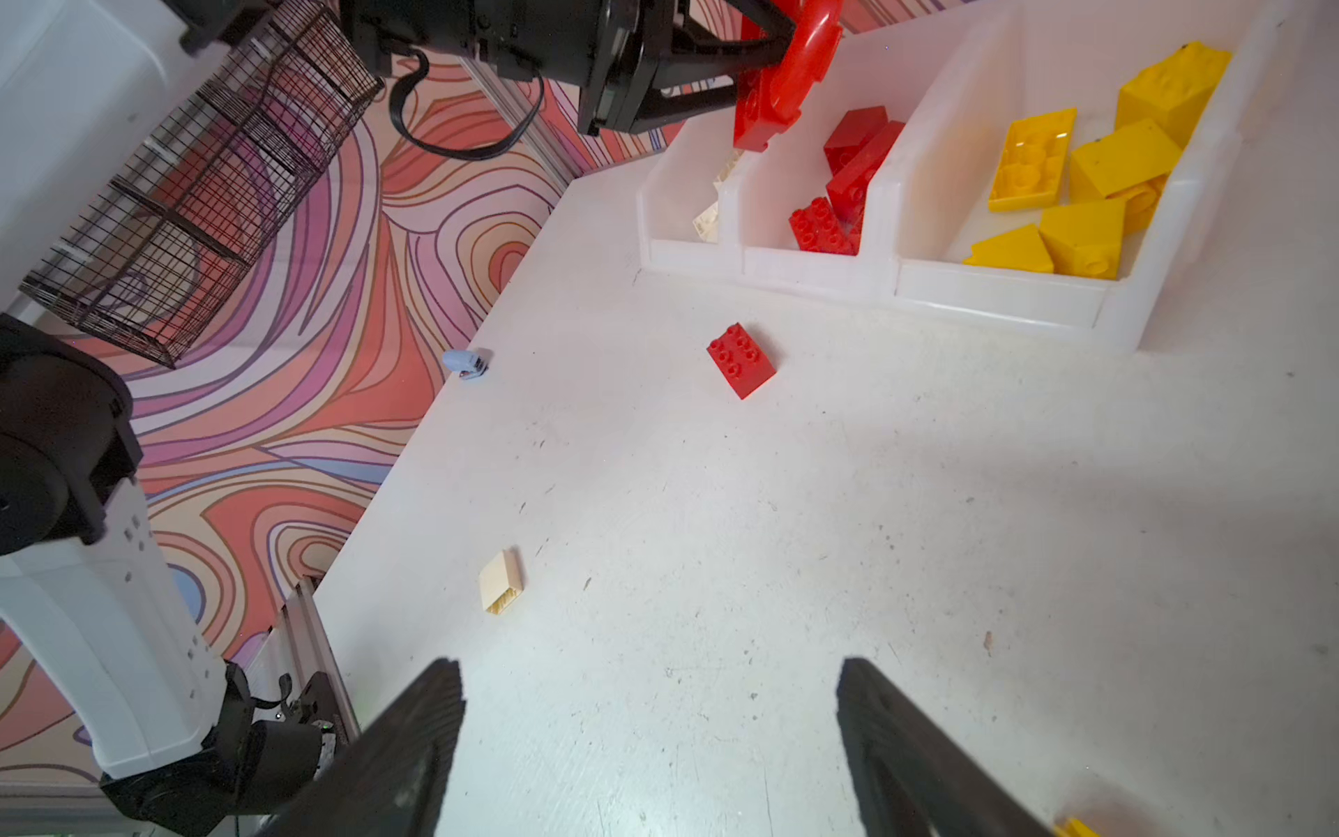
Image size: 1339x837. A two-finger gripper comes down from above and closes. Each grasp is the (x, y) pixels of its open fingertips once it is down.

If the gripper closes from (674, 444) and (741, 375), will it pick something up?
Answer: No

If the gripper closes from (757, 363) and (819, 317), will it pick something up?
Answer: No

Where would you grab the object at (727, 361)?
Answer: [[716, 387], [771, 341]]

